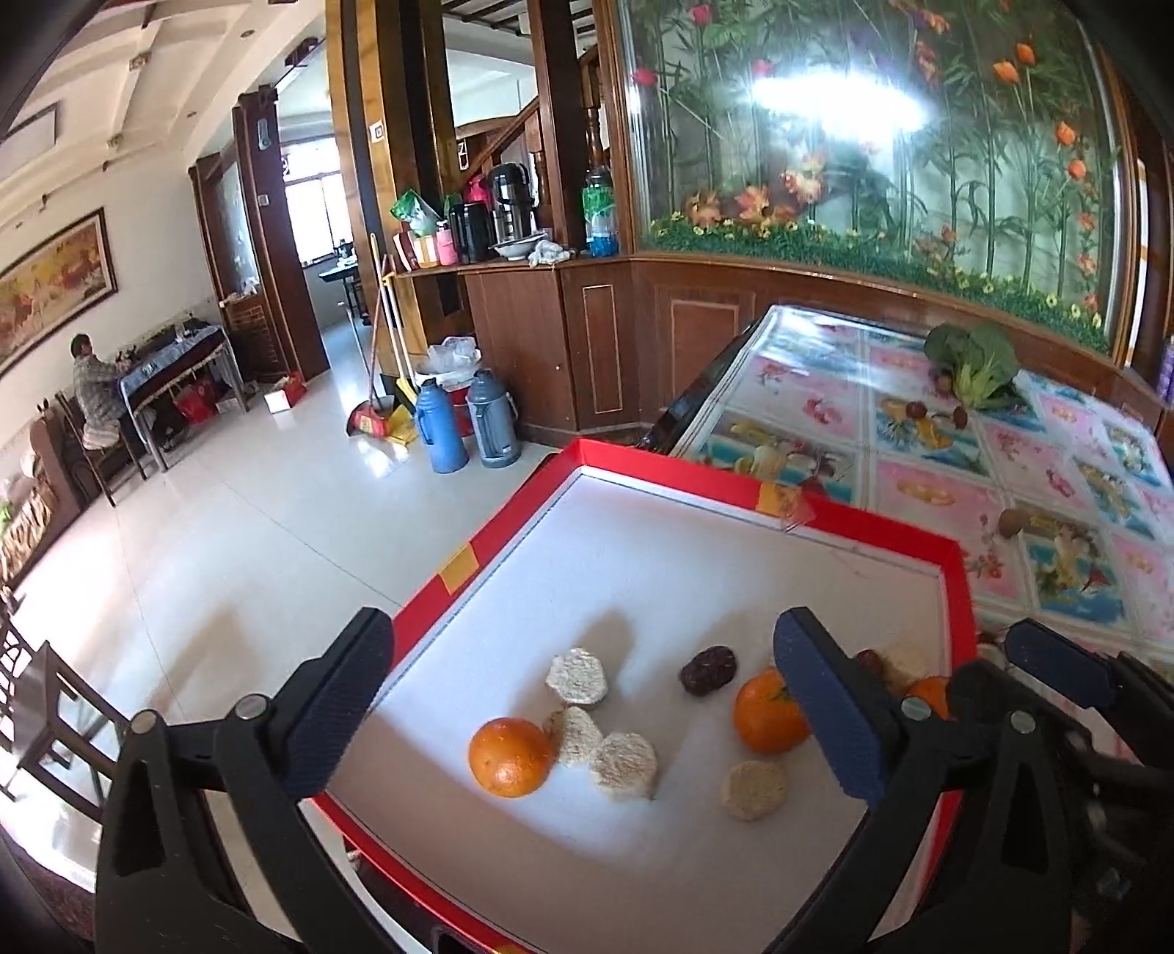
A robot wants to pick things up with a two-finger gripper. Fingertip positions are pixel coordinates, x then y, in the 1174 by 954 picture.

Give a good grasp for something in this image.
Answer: [[564, 780], [680, 774]]

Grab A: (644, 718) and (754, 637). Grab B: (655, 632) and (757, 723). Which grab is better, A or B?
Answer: A

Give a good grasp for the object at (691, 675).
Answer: [[670, 707], [741, 653]]

